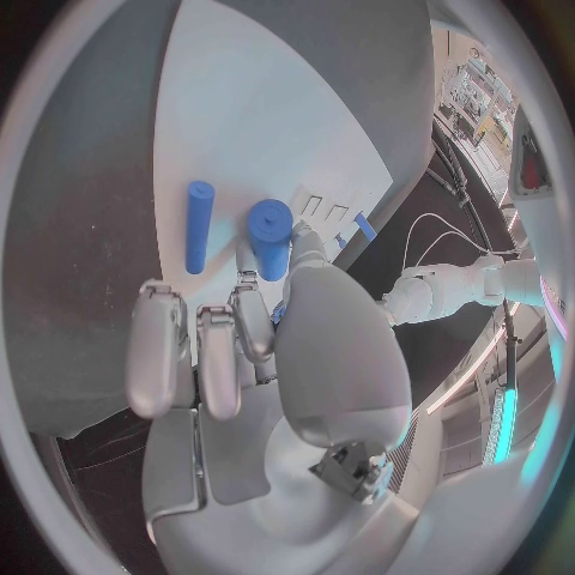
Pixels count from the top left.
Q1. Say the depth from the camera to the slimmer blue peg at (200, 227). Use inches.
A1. 3.1 in.

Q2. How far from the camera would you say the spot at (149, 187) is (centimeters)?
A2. 6.1 cm.

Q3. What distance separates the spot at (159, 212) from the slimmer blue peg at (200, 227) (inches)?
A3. 1.0 in.

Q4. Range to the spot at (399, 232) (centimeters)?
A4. 61.1 cm.

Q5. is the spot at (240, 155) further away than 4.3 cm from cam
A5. Yes.

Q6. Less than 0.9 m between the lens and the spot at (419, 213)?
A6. Yes.

